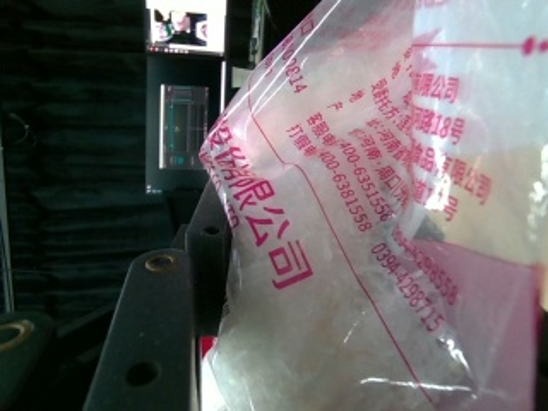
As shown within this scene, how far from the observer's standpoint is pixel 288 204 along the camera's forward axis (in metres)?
0.094

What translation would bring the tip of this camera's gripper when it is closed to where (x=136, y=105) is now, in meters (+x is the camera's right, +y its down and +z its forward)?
(-0.621, -0.452, 1.537)

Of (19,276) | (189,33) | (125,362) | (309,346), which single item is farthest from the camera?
(19,276)

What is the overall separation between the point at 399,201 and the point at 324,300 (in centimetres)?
3.2

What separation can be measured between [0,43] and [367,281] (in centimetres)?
198.5

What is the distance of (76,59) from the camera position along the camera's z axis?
1.587 metres

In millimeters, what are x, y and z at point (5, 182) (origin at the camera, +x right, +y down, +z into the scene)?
(-1195, -103, 1651)

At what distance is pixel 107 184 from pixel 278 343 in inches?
70.94

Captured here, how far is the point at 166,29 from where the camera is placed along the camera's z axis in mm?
1441

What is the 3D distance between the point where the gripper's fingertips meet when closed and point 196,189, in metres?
1.481

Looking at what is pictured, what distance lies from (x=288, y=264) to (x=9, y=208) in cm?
198.9

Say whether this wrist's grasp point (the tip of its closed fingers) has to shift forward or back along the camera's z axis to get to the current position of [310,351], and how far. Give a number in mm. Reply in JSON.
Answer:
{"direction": "back", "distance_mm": 32}

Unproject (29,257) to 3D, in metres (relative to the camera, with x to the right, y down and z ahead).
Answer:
(-1.142, 0.245, 1.733)

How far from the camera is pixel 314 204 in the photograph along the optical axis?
94 millimetres

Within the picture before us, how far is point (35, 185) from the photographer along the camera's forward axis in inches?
65.77

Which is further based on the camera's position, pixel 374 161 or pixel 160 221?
pixel 160 221

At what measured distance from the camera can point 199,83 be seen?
147.1cm

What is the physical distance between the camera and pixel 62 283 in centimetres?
177.9

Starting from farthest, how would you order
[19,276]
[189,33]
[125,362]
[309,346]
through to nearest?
[19,276] → [189,33] → [309,346] → [125,362]

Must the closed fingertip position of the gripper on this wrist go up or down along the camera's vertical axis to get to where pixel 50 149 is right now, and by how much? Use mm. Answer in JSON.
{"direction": "up", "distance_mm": 255}

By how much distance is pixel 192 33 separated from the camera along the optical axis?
144.9 centimetres

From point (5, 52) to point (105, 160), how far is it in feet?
1.905

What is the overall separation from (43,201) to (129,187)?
38.7cm

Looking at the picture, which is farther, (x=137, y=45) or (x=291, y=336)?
(x=137, y=45)

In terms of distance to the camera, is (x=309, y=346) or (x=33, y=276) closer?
(x=309, y=346)

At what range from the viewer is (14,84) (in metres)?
1.579

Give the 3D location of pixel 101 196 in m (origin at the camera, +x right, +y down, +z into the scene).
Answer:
(-0.794, -0.043, 1.717)
